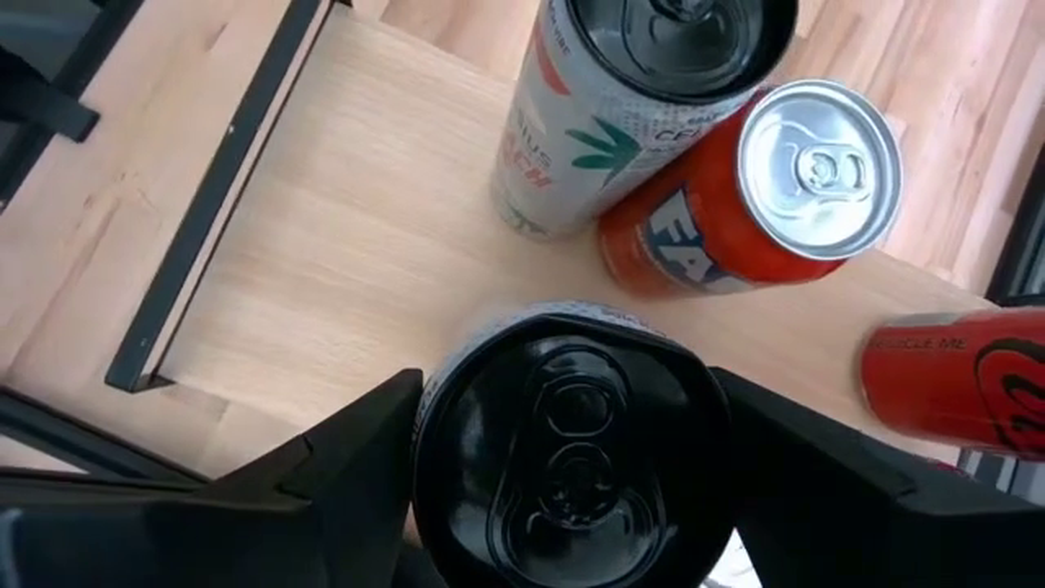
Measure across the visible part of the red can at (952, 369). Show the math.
Actual size ~ 5.9 cm
Endpoints: (952, 314), (952, 443)
Size in pixels = 443 - 314 = 129 px
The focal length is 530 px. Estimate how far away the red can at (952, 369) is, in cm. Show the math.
Depth = focal length * actual size / size in pixels = 530 * 5.9 / 129 = 24.2 cm
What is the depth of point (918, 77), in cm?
47.8
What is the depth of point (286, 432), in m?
0.372
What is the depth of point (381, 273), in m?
0.251
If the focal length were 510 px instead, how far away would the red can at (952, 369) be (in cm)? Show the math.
Depth = focal length * actual size / size in pixels = 510 * 5.9 / 129 = 23.3 cm
